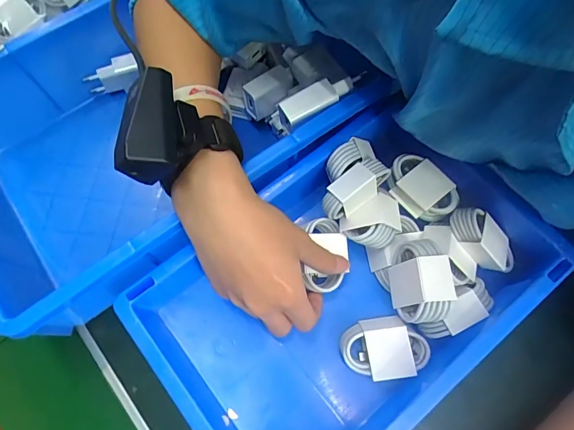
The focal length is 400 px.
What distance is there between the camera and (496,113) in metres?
0.25

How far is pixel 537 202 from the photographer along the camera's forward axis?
0.28 meters

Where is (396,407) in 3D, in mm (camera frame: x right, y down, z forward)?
(87, 152, 314)

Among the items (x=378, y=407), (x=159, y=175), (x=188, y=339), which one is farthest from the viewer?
(x=188, y=339)

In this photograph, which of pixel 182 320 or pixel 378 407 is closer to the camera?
pixel 378 407

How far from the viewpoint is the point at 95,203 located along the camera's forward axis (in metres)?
0.40

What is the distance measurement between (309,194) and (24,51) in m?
0.29

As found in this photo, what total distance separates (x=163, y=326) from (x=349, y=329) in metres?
0.16

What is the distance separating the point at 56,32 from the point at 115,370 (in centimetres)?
31.0

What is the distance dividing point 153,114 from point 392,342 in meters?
0.25

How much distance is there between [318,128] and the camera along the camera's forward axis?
1.067ft

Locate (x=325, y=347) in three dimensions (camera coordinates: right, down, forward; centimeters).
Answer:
(3.3, 11.5, 34.3)

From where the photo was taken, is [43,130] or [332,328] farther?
[43,130]

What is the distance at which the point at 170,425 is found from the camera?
1.137 feet

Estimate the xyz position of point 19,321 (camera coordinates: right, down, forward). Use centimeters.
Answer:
(-18.6, 7.4, 27.6)

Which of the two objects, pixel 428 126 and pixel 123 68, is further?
pixel 123 68

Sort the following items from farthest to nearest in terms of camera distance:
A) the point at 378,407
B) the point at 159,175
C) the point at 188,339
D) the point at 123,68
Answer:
1. the point at 123,68
2. the point at 188,339
3. the point at 378,407
4. the point at 159,175

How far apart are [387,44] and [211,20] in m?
0.14

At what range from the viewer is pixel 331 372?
336 millimetres

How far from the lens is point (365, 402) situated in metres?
0.32

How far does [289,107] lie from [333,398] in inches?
9.55

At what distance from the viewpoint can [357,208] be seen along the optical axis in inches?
14.19

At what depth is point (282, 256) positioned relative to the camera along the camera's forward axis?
284 millimetres
